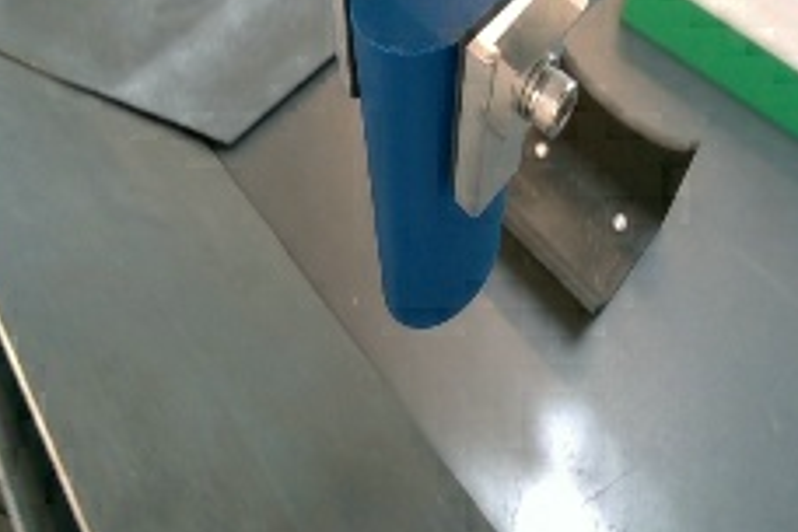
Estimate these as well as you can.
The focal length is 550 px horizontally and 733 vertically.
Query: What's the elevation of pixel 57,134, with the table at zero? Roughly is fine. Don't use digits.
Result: Ten centimetres.
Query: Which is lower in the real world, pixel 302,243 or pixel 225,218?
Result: Pixel 302,243.
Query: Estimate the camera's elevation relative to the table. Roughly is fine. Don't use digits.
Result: Thirty-seven centimetres.
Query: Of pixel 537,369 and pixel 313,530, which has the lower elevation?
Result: Pixel 537,369.
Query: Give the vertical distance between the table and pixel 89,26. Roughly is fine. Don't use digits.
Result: Nine centimetres.
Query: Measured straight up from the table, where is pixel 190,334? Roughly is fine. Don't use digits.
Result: Nine centimetres.
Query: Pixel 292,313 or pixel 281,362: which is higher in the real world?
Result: Pixel 281,362.
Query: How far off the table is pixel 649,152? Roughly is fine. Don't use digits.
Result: Five centimetres.
